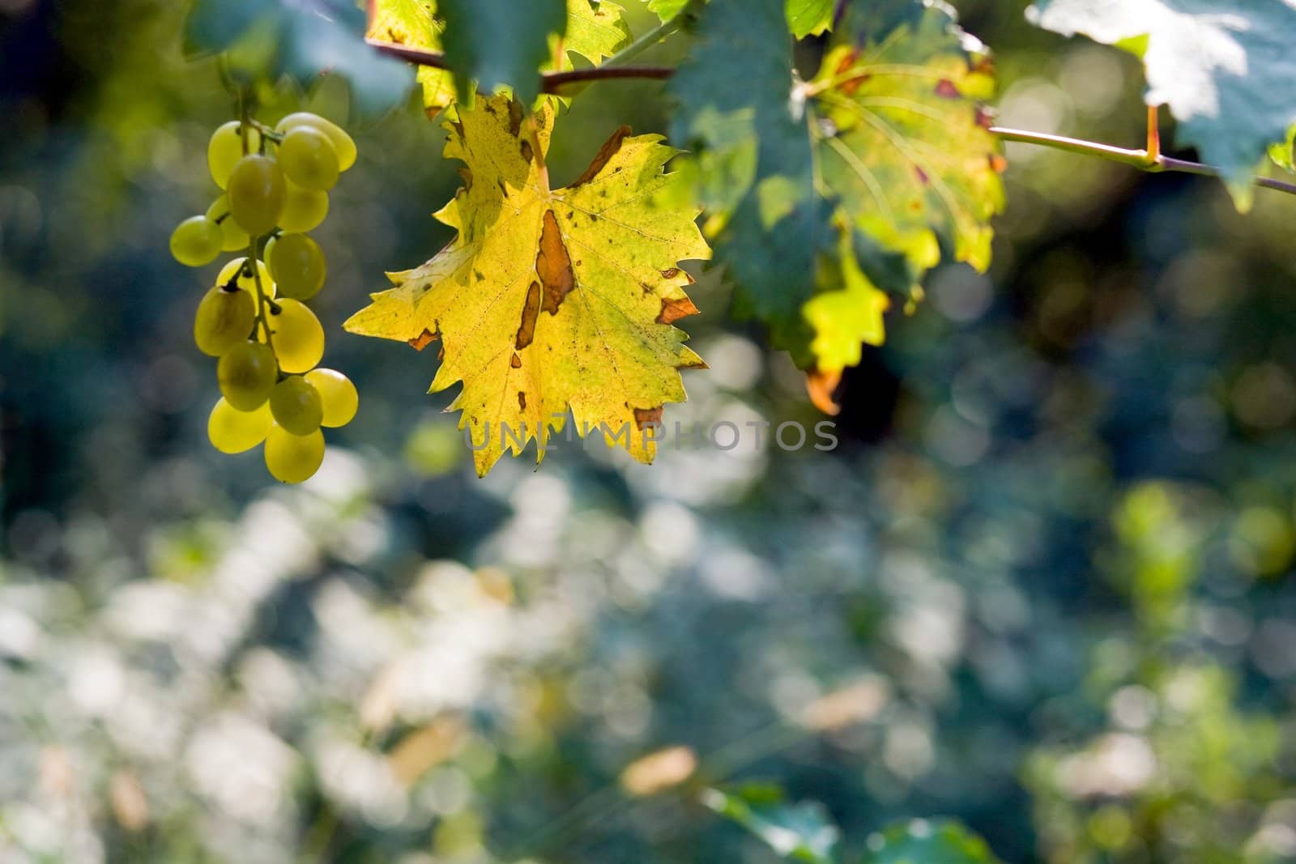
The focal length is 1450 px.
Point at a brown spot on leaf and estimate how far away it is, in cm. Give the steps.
Position in the image: (554, 265)
Endpoints: (550, 210), (556, 313)
Size in pixels = √((556 − 550)² + (313 − 210)²) = 103 px
True size ≈ 2.9 cm
Distance = focal length × true size / size in pixels = 1450 × 2.9 / 103 = 40.8 cm
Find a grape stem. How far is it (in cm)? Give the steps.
Position in the image: (259, 294)
Endpoints: (250, 240), (271, 350)
Size in pixels = √((271 − 250)² + (350 − 240)²) = 112 px
True size ≈ 3.3 cm
Distance = focal length × true size / size in pixels = 1450 × 3.3 / 112 = 42.7 cm
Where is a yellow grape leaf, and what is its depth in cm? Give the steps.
Position in the image: (550, 287)
Endpoints: (542, 106), (542, 456)
Size in pixels = 456 − 106 = 350 px
True size ≈ 9.7 cm
Distance = focal length × true size / size in pixels = 1450 × 9.7 / 350 = 40.2 cm
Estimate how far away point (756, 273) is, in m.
0.329
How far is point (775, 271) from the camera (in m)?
0.329
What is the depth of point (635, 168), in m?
0.396
